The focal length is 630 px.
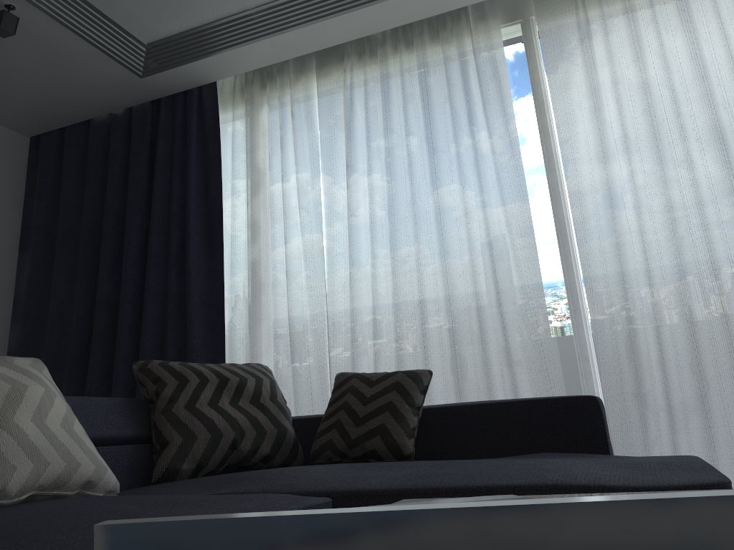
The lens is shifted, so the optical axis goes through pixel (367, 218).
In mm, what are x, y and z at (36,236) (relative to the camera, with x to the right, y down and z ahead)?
(-2161, 119, 4145)

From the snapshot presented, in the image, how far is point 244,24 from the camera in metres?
3.40

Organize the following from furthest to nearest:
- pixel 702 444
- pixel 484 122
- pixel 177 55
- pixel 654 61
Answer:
pixel 177 55, pixel 484 122, pixel 654 61, pixel 702 444

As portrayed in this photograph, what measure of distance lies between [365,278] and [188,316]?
1032mm

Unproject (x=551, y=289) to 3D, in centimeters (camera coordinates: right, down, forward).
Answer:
(88, 34, 302)

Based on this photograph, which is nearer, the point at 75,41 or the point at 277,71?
the point at 75,41

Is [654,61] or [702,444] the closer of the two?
[702,444]

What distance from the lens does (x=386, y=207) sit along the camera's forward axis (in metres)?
3.38

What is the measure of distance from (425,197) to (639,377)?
4.38ft

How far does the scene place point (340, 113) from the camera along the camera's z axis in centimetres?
366

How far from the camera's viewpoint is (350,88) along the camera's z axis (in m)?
3.61

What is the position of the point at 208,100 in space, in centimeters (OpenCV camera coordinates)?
(-99, -74, 396)

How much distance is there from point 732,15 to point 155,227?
323 cm

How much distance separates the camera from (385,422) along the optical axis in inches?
86.4

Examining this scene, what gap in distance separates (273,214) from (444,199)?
100cm

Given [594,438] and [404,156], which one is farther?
[404,156]

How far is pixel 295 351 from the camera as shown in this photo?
329 cm

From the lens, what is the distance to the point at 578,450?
2105 mm

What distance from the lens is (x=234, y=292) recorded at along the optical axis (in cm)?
356

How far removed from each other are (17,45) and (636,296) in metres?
3.40

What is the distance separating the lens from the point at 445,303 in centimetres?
306

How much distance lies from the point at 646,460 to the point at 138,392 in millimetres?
2703

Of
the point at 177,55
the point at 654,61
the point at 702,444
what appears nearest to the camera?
the point at 702,444
